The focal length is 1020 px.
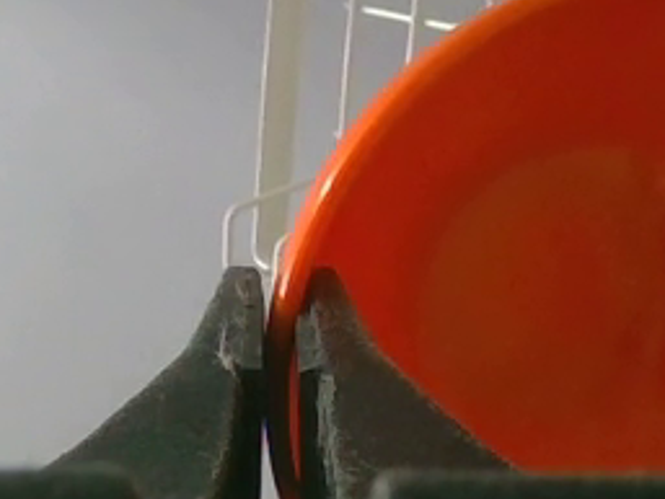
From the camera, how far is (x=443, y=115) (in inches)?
5.73

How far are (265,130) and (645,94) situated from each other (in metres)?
0.232

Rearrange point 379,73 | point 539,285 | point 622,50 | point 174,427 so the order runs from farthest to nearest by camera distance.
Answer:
point 379,73
point 539,285
point 622,50
point 174,427

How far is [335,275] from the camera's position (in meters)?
0.139

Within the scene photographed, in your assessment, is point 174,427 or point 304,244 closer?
point 174,427

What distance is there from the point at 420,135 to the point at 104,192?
511mm

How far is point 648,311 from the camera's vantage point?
0.581ft

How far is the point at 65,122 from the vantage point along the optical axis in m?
0.632

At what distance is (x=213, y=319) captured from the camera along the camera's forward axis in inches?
4.77

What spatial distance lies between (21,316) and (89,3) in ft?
0.667

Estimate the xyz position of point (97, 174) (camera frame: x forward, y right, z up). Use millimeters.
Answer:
(632, -148, 47)

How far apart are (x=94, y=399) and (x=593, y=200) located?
521 millimetres

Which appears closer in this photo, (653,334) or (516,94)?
(516,94)

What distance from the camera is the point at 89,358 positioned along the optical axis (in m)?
0.640

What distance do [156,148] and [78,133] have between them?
0.052 metres

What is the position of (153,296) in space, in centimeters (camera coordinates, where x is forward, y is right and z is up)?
(63.1, -11.1, -2.8)

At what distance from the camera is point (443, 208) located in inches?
6.31

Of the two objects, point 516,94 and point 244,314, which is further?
point 516,94

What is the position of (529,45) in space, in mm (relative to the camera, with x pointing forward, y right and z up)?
(142, 28, 29)

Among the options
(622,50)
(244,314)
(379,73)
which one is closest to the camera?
(244,314)

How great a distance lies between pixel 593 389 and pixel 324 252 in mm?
66

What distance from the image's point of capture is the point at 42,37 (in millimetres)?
631

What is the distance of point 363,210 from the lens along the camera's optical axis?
145 mm
